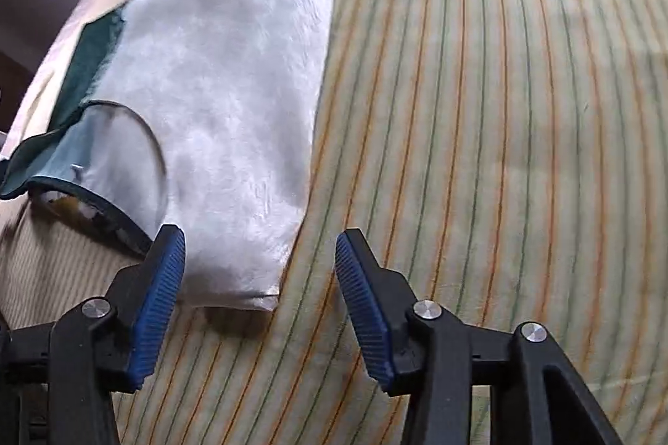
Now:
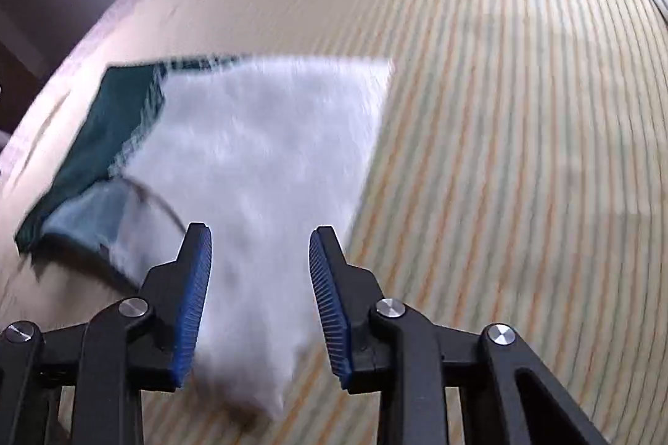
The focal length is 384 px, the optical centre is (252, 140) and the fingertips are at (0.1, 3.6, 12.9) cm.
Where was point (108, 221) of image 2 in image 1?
[81, 149]
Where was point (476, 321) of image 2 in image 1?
[475, 217]
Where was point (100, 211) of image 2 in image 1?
[75, 142]
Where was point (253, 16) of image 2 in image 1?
out of view
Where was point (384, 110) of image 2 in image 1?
out of view
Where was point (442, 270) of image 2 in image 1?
[421, 153]
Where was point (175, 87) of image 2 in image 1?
[133, 9]
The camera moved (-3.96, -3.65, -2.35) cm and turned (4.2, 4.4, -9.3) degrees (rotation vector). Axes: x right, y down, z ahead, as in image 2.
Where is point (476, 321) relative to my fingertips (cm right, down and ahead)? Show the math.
Match in image 1: (475, 217)
Lens distortion: too large to triangulate
Depth ≈ 13.2 cm
Right of the camera ≈ 9.7 cm
Down from the camera ≈ 7.9 cm
From the fingertips = (right, down, depth) − fingertips = (9.7, 7.9, 13.2) − (0.1, 3.6, 12.9) = (9.6, 4.3, 0.3) cm
Would the fingertips close on that exact spot? no
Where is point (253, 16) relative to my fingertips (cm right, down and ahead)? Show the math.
Match in image 1: out of view, so can't triangulate
Depth ≈ 35.0 cm
Right of the camera ≈ 0.1 cm
Down from the camera ≈ -11.7 cm
From the fingertips = (right, down, depth) − fingertips = (0.1, -11.7, 35.0) − (0.1, 3.6, 12.9) = (0.0, -15.3, 22.1) cm
Would the fingertips close on that exact spot? no
